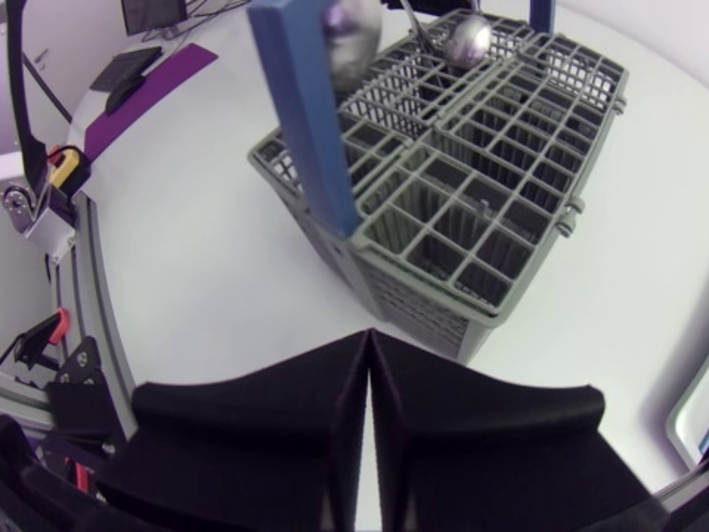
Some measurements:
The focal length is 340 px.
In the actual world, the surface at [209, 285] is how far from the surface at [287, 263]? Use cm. About 7.9 cm apart.
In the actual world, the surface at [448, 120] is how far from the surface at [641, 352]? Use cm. About 21.8 cm apart.
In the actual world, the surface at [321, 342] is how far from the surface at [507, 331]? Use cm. About 13.2 cm apart.
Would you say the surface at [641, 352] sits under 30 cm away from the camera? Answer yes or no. yes
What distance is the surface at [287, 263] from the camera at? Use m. Roughly 0.276 m from the viewpoint.
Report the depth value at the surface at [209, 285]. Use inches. Close to 11.2 in.
